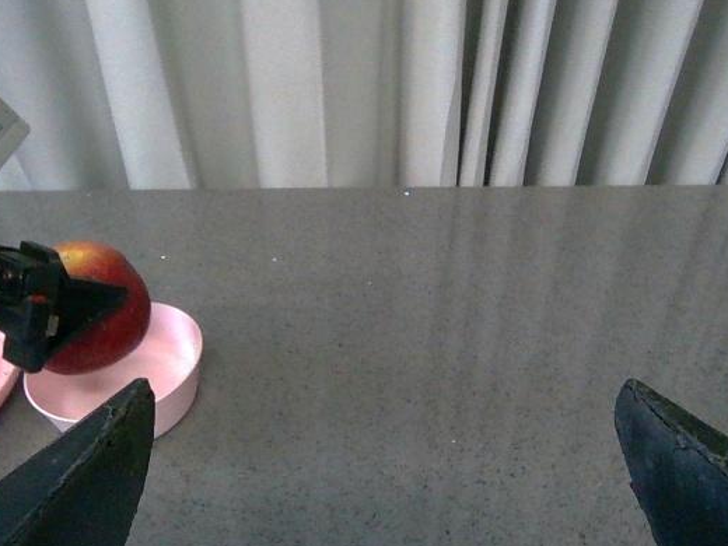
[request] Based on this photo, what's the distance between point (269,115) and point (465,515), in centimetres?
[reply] Estimated: 49.6 centimetres.
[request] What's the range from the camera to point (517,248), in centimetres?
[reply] Approximately 60.0 centimetres.
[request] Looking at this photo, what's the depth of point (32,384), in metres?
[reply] About 0.362 metres from the camera.
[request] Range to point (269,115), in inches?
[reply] Point (269,115) sits about 25.9 inches away.
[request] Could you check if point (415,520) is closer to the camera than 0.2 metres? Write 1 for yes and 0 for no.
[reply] 0
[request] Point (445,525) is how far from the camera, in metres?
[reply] Close to 0.329 metres.
